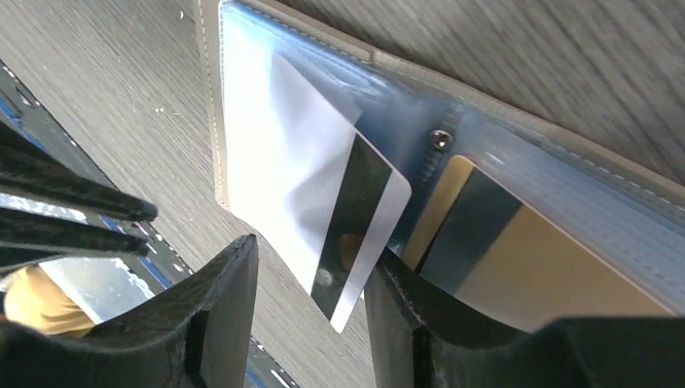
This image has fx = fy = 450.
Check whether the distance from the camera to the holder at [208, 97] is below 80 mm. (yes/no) no
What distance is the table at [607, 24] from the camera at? approximately 81 mm
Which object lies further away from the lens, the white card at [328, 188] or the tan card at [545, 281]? the white card
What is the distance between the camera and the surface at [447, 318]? approximately 82 mm
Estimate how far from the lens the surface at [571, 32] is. approximately 85 mm
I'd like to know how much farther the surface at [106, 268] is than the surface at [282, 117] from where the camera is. approximately 286 mm
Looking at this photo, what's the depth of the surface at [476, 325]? approximately 77 mm
